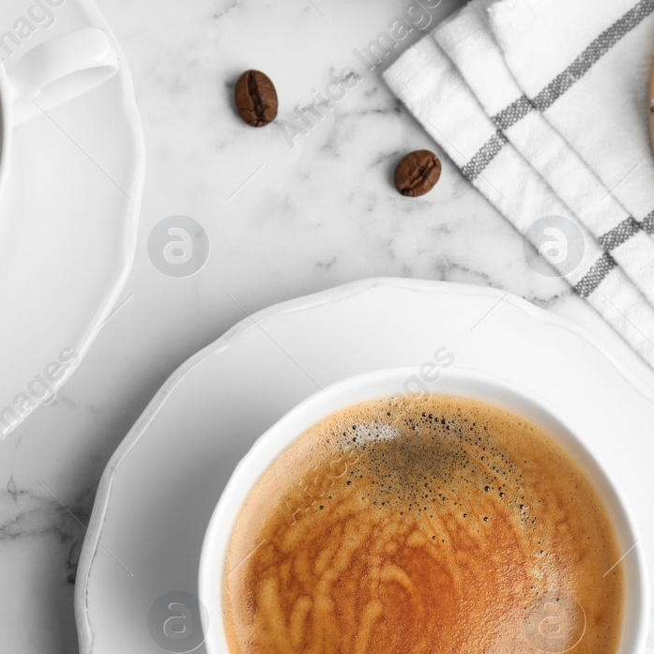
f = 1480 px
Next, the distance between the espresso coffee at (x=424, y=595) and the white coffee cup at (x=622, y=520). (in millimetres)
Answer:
45
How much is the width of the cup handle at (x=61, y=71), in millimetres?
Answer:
12
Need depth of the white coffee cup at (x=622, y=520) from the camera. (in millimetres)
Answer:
310
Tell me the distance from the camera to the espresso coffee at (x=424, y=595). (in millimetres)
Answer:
317
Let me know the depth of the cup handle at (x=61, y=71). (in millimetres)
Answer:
288
